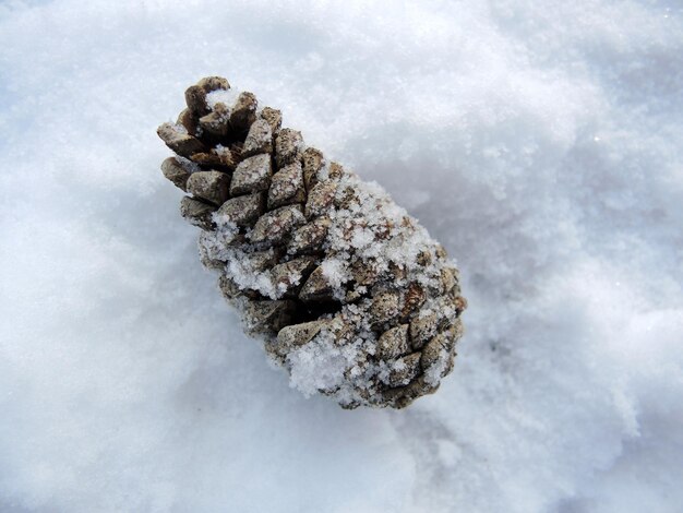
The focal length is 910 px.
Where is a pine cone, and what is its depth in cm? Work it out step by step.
Location: (312, 253)
Edges: (184, 109), (433, 391)
Size in pixels = √((433 - 184)² + (391 - 109)²) = 376 px
Real size ≈ 7.6 cm
Depth = focal length × real size / size in pixels = 910 × 7.6 / 376 = 18.4 cm
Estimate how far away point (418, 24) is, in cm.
21.9
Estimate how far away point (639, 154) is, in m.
0.223
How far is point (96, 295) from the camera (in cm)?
21.1
